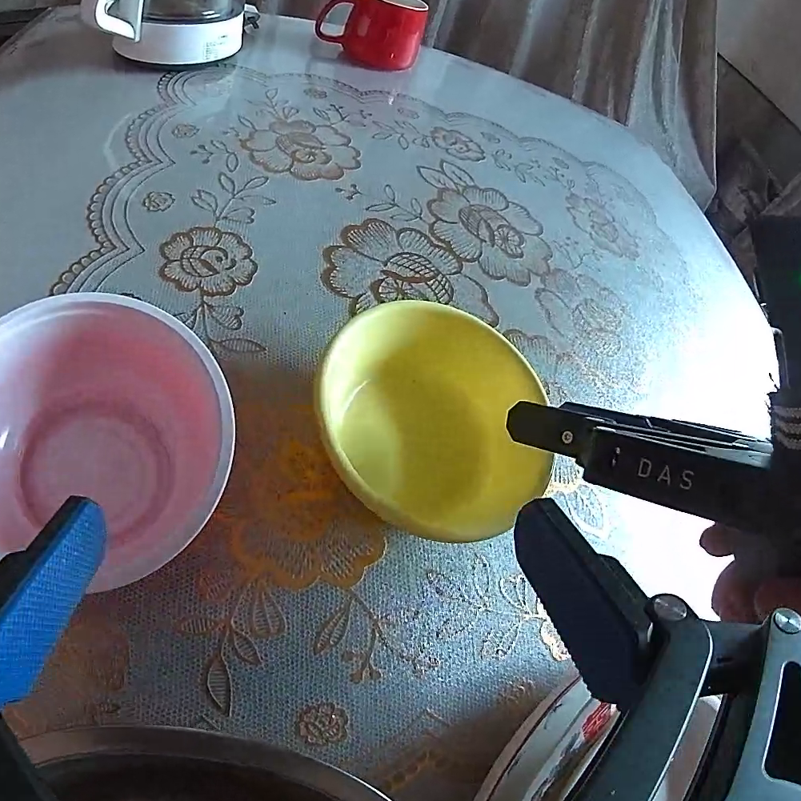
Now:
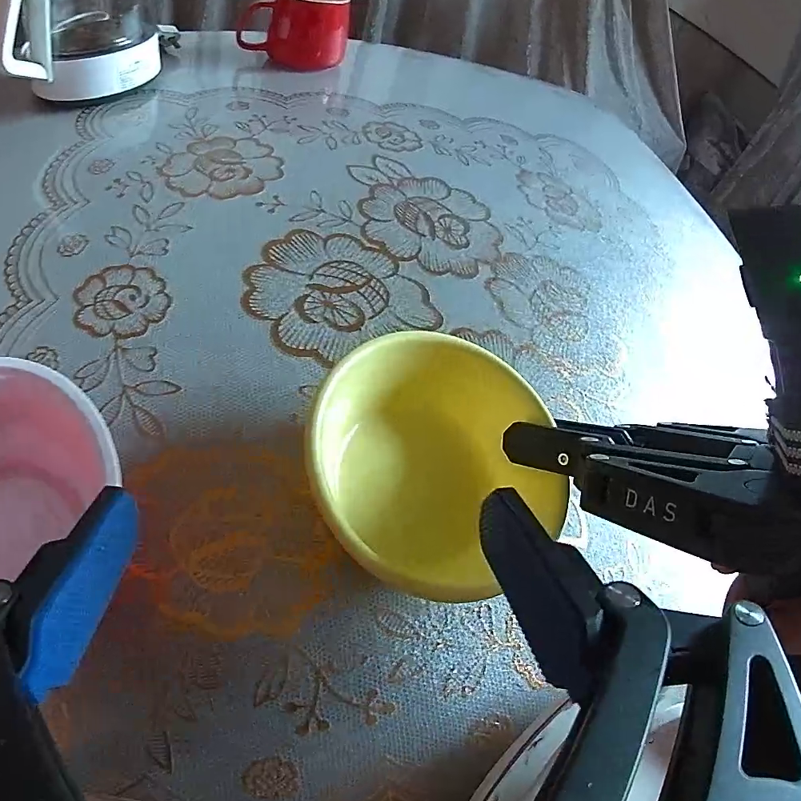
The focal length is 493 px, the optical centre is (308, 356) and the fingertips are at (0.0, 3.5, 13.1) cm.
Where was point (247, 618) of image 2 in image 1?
[315, 568]
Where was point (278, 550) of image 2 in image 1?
[347, 507]
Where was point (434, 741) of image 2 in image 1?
[469, 698]
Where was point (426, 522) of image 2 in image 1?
[462, 497]
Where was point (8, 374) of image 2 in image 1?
[113, 310]
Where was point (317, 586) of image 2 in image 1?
[380, 544]
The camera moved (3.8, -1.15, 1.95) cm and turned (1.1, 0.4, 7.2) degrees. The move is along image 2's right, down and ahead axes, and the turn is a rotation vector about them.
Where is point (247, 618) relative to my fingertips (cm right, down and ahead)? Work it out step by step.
Match in image 1: (315, 568)
Lens distortion: too large to triangulate
Estimated depth ≈ 17.8 cm
Right of the camera ≈ -2.5 cm
Down from the camera ≈ 10.6 cm
From the fingertips = (right, down, depth) - fingertips = (-2.5, 10.6, 17.8) - (0.0, 3.5, 13.1) = (-2.5, 7.1, 4.7) cm
Between the fingers? no
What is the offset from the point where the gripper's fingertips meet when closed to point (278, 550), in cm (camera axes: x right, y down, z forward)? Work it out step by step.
Match in image 1: (347, 507)
Lens distortion: small
Corrected for the turn = (347, 507) rotated by (-1.1, -0.4, -7.2) degrees = (363, 511)
Disparity in x = 363 - 278 = 85 px
Pixels from centre = 363 - 308 = 55 px
Depth = (focal length · move right - pixels from centre · move ahead) / disparity = (493 · 3.8 - 55 · 1.95) / 85 = (1873.4 - 107.25) / 85 = 1766.15 / 85 = 20.8 cm
Right of the camera ≈ -1.4 cm
Down from the camera ≈ 8.6 cm
From the fingertips = (right, down, depth) - fingertips = (-1.4, 8.6, 20.8) - (0.0, 3.5, 13.1) = (-1.4, 5.1, 7.7) cm
Between the fingers? no
